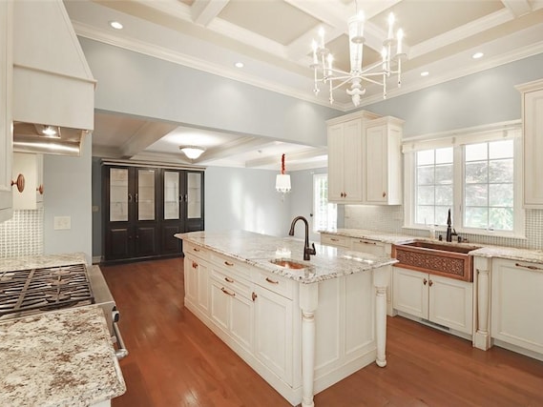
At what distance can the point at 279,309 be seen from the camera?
2.04m

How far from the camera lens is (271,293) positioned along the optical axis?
210 centimetres

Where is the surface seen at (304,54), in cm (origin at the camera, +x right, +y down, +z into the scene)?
(34, -148, 292)

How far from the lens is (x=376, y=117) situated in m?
3.88

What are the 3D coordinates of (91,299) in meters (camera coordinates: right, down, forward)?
(-0.86, 0.46, 1.45)

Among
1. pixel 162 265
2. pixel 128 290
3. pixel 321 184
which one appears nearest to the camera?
pixel 128 290

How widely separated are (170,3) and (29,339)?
2317 millimetres

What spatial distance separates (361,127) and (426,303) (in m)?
2.22

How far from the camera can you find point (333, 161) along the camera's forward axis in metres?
4.14

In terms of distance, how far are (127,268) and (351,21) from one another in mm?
5886

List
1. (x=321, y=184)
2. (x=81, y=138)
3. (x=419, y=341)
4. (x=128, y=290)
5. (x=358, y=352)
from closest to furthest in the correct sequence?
(x=81, y=138)
(x=358, y=352)
(x=419, y=341)
(x=128, y=290)
(x=321, y=184)

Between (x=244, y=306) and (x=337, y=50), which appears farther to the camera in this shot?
(x=337, y=50)

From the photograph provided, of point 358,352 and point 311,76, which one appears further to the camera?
point 311,76

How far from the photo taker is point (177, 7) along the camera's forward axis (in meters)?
2.30

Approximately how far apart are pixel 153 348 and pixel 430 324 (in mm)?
2792

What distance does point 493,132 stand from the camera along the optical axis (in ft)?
9.62

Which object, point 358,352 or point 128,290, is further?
point 128,290

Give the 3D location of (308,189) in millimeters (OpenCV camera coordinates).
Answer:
(1128, -426, 8773)

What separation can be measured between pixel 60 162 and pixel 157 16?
1465mm

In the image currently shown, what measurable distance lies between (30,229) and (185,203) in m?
4.59

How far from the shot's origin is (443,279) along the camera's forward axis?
2.84 metres

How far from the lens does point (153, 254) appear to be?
667 cm

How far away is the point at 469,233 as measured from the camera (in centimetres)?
315
